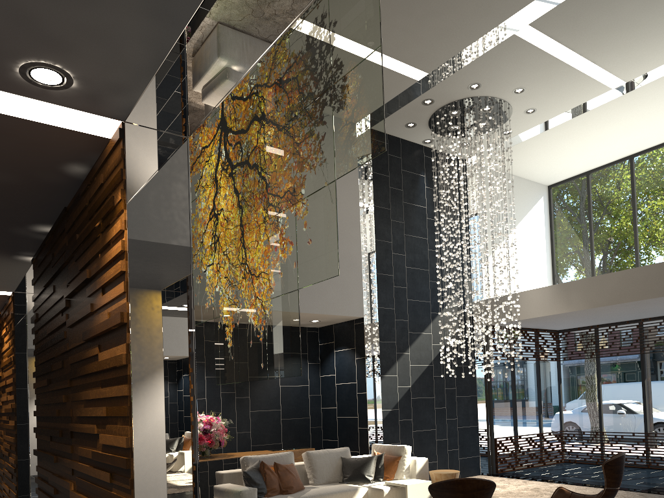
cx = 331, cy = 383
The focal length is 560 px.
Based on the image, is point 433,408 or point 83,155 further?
point 433,408

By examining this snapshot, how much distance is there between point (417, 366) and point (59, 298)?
6.66 m

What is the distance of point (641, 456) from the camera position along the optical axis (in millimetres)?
10470

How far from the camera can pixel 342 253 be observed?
8.72 meters

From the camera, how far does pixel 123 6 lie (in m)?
1.82

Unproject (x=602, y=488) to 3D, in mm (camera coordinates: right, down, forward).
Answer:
(4092, 1591, 8451)

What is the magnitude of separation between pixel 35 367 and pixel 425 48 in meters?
6.05

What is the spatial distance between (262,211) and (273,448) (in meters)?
5.80

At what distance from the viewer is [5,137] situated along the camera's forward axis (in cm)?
267

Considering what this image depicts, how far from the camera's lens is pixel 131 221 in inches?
101

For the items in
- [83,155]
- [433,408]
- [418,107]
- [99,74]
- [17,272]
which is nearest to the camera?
[99,74]

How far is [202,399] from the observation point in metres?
8.64

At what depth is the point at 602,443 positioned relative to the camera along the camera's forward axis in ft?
36.5

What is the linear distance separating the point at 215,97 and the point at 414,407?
7.51 m

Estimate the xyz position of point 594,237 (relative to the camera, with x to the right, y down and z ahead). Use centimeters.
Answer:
(528, -293, 1125)

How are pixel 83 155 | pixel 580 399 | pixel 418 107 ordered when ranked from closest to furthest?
pixel 83 155
pixel 418 107
pixel 580 399

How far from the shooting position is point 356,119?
10.3 ft

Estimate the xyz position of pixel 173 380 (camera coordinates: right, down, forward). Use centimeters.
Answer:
(-75, -1, 263)

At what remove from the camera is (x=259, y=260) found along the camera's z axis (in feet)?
13.4

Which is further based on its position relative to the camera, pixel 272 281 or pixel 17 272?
pixel 17 272

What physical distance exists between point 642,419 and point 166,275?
10365 millimetres

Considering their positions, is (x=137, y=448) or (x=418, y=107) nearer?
(x=137, y=448)

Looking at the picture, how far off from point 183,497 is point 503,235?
733cm
